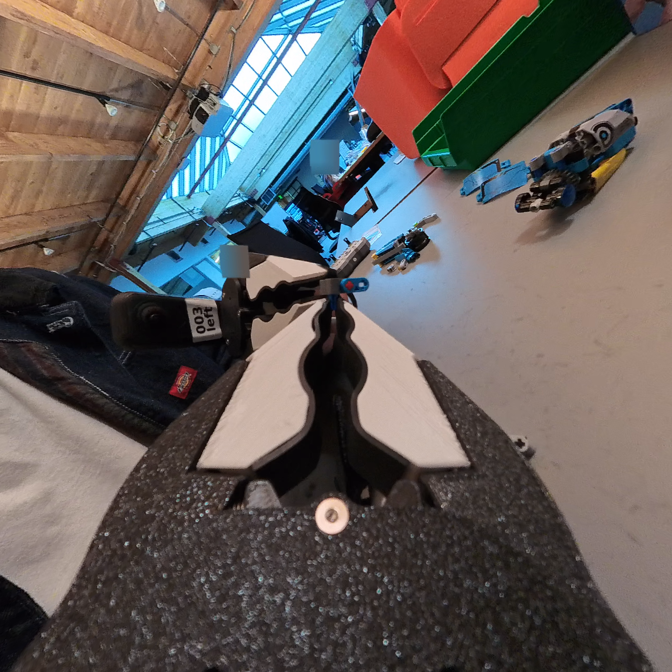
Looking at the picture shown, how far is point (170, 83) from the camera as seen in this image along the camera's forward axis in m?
3.854

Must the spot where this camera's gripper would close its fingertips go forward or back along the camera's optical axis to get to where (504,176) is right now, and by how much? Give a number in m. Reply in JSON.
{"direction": "forward", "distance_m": 0.179}

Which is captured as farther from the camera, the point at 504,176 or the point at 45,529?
the point at 504,176

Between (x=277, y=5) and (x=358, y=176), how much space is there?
9.649ft

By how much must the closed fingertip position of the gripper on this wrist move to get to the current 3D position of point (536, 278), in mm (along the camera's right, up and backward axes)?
(153, 29, -61)

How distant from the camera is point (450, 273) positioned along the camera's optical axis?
31.0 centimetres

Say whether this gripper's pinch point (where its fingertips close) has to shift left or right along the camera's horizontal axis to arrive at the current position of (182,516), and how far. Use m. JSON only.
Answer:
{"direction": "left", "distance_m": 0.029}

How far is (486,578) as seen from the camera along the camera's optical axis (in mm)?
44

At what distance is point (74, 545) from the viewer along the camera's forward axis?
0.205 meters

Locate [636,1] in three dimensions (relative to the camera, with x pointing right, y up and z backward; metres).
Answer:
(0.348, 0.388, -0.327)

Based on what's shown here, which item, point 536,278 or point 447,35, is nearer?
point 536,278

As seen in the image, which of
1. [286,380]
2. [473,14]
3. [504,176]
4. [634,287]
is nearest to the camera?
[286,380]

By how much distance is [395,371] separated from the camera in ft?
0.297

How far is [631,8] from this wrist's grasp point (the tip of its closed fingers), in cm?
54.6

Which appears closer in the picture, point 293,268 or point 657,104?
point 293,268

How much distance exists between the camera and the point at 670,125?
0.217 metres

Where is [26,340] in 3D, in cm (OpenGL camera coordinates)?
(-29.6, -0.4, -27.0)

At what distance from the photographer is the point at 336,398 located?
0.274 metres

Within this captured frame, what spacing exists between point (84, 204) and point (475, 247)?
6.249 metres

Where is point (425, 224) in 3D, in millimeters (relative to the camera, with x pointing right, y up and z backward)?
(149, 187, -472)

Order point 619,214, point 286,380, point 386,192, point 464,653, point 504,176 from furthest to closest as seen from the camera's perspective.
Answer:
point 386,192
point 504,176
point 619,214
point 286,380
point 464,653

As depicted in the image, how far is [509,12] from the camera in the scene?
20.62 inches

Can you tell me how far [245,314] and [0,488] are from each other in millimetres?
211

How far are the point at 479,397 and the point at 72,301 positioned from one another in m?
0.413

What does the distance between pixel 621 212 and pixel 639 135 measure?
0.348 feet

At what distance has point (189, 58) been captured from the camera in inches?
148.21

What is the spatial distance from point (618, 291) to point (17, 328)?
0.488 meters
